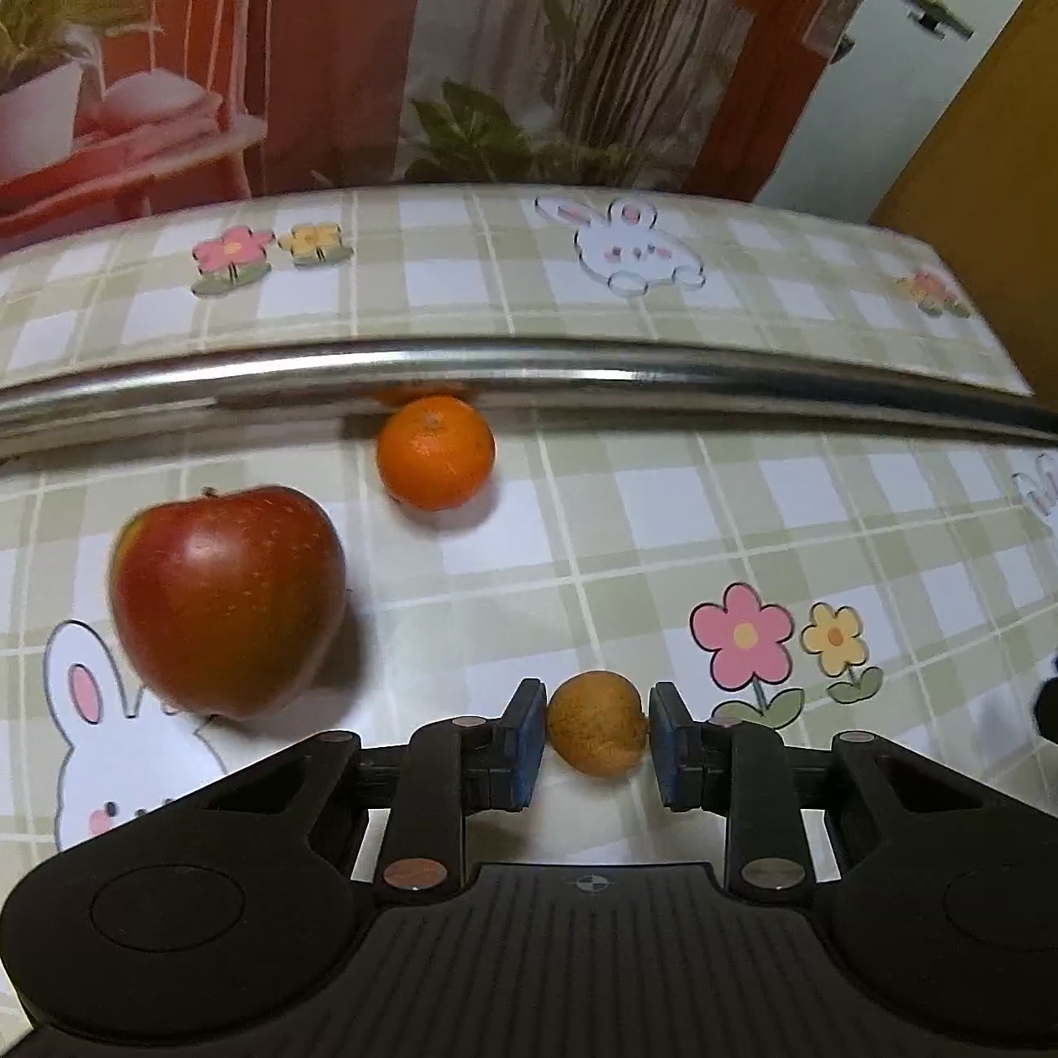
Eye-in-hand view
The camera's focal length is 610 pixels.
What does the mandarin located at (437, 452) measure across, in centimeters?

My estimate is 4 cm.

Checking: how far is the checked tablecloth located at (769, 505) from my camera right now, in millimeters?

Roughly 234 mm from the viewpoint.

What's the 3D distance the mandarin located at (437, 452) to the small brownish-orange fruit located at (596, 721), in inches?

~4 in

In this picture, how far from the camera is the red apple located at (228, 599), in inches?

5 in, roughly.

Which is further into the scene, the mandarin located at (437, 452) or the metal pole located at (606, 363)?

I'd go with the metal pole.

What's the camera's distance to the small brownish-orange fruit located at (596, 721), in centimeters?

Depth: 14 cm.

